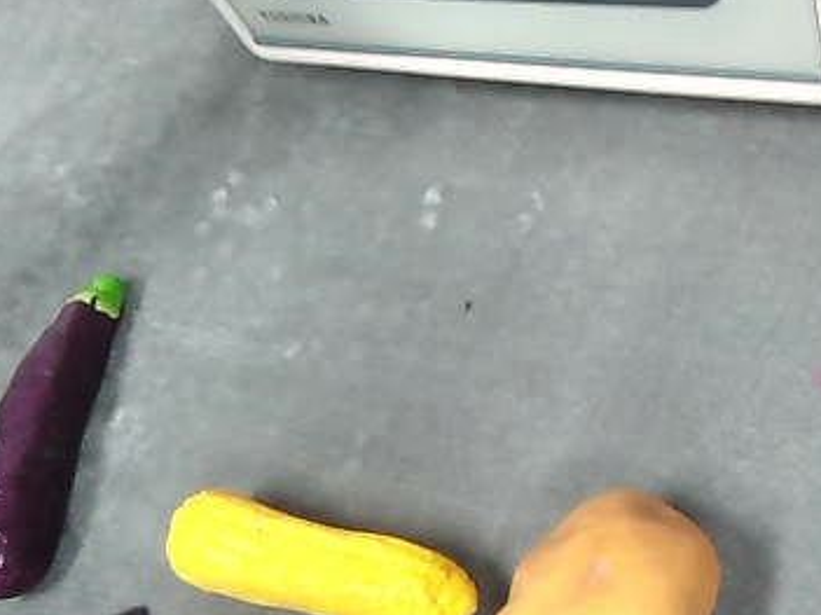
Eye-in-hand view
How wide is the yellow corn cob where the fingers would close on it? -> about 3.2cm
